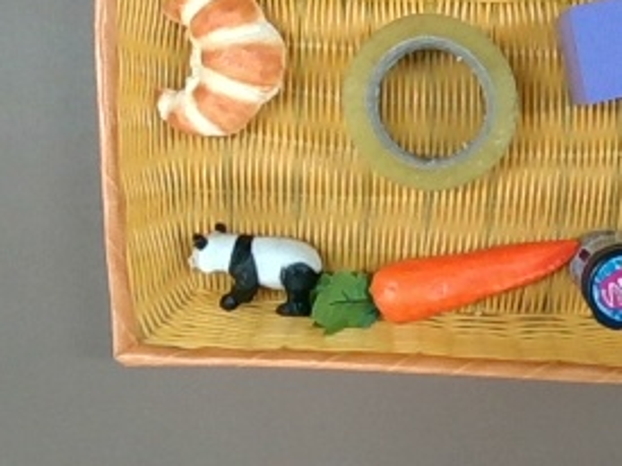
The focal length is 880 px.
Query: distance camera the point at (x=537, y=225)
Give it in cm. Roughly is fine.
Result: About 60 centimeters.
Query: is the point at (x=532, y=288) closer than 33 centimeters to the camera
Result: Nope.
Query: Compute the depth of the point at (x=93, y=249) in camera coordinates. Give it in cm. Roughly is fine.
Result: The camera is 65 centimeters from the point at (x=93, y=249).
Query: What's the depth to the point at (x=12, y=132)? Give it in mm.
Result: Around 646 millimeters.
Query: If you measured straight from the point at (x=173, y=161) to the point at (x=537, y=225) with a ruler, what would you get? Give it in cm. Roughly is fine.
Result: I get 26 centimeters.
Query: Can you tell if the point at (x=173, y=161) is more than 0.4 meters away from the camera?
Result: Yep.
